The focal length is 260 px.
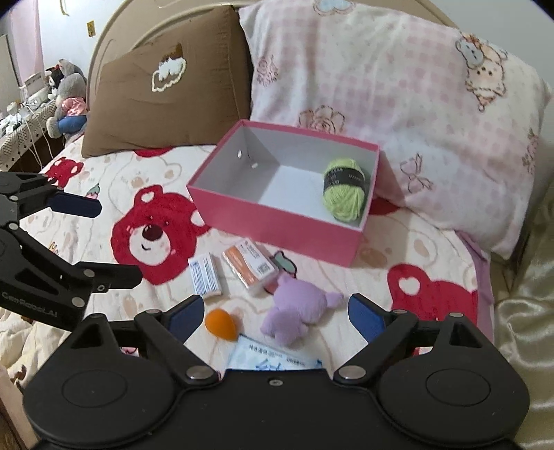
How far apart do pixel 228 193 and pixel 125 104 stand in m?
0.472

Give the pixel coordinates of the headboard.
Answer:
(114, 38)

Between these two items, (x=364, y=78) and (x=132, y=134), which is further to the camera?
(x=132, y=134)

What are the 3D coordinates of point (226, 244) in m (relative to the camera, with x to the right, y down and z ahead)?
(-0.090, 0.008, 0.461)

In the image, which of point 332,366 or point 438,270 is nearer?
point 332,366

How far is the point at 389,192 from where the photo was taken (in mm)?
462

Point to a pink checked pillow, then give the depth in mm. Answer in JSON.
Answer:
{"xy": [398, 104], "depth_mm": 374}

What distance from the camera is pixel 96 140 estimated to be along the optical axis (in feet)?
2.126

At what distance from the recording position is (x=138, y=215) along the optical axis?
0.517 metres

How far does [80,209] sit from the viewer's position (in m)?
0.180

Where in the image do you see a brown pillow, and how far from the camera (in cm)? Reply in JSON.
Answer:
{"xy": [162, 100], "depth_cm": 55.8}

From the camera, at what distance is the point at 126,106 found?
59.5 centimetres

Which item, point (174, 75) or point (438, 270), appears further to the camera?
point (174, 75)

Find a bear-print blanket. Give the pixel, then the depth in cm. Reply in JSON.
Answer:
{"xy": [155, 239], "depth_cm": 47.5}

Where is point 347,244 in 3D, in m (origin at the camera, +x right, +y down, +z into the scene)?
(0.100, 0.006, 0.356)

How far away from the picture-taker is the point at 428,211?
427 mm

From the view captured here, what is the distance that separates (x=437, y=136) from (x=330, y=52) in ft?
0.811

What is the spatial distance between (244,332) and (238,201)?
19.4 centimetres

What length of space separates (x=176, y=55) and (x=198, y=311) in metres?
0.653

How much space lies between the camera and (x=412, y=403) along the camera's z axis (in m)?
0.042

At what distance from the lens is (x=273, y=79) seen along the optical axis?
458 millimetres
